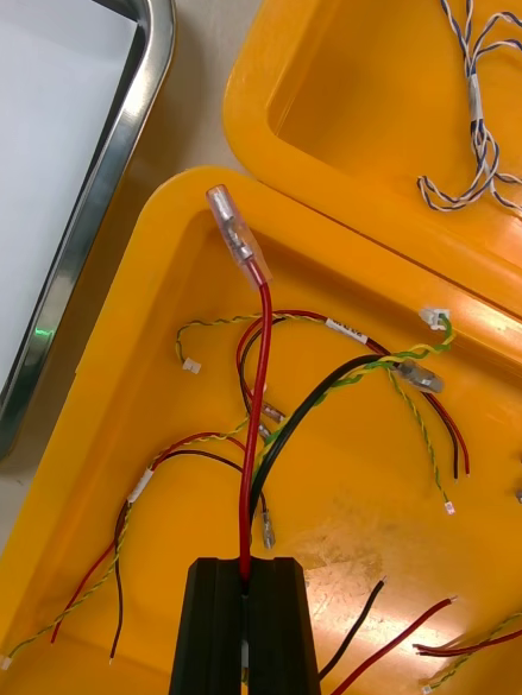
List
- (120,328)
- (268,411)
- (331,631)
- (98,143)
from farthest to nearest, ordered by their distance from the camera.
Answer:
(331,631) → (268,411) → (98,143) → (120,328)

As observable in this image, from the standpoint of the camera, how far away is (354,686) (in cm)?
30.2

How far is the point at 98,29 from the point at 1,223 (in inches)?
3.92

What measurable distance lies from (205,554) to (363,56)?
0.272m

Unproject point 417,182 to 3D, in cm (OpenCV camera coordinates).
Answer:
(7.5, -7.9, 22.4)

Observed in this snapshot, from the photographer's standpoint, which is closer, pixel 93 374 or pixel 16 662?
pixel 93 374

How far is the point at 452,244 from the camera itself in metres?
0.172

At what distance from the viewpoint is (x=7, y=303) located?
233 millimetres

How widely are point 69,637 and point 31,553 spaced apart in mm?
128

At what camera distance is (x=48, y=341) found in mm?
210

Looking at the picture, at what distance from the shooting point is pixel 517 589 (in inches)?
11.24

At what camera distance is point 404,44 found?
21.0 cm

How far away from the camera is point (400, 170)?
224mm

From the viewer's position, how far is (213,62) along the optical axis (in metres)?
0.212

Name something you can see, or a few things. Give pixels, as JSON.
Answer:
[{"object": "single red cable", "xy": [253, 416]}]

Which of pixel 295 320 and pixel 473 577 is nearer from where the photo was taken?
pixel 295 320

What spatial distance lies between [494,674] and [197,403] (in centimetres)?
26.1

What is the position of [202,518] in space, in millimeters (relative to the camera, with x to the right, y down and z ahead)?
(-33, 98, 267)
